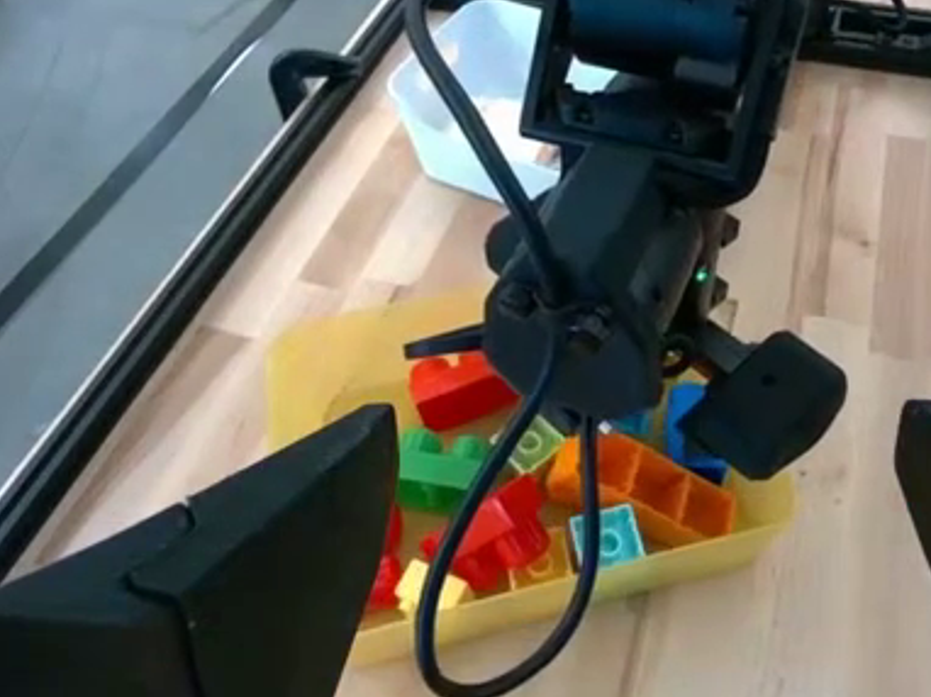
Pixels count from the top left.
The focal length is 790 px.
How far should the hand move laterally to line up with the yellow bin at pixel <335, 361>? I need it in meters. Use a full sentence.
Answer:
To line the gripper up with the yellow bin at pixel <335, 361>, it needs to move 0.162 m left.
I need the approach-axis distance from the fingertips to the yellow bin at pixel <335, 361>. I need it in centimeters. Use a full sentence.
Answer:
To be level with the yellow bin at pixel <335, 361>, the gripper must still advance 34.1 cm.
